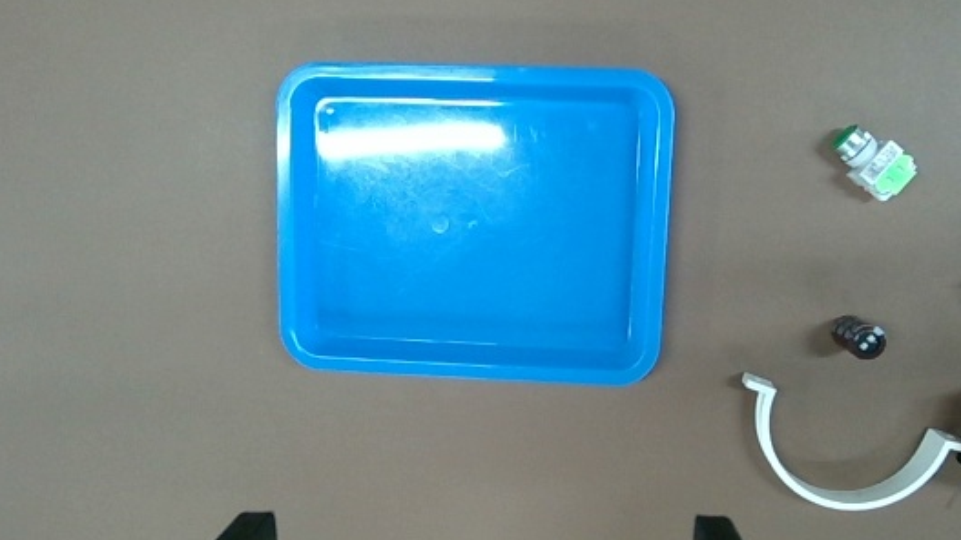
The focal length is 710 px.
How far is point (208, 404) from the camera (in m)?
0.669
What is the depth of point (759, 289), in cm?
62.0
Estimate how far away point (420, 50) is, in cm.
60.8
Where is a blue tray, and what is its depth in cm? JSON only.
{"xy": [473, 225], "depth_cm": 62.8}
